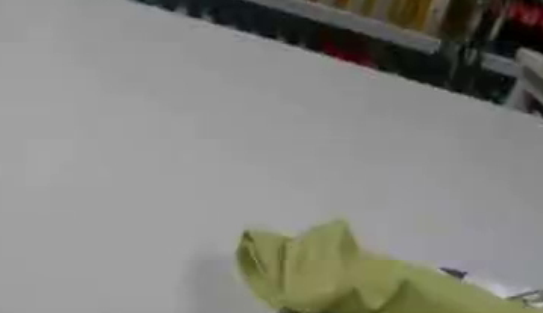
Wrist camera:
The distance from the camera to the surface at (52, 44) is 40.9 cm.
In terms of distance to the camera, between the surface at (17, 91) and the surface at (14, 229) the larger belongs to the surface at (17, 91).
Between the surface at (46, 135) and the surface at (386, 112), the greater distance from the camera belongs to the surface at (386, 112).
